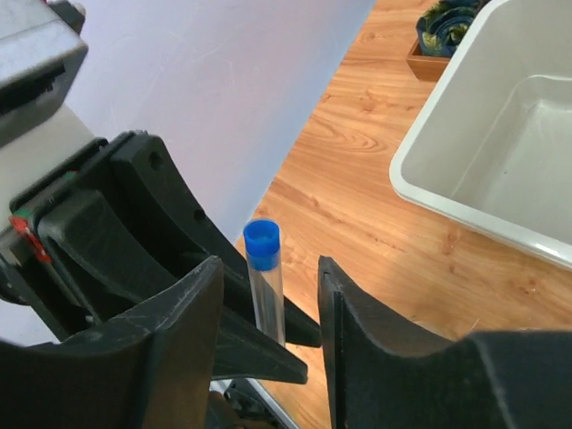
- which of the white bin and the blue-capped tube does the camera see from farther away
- the white bin
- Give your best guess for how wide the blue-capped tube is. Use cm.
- 1.2 cm
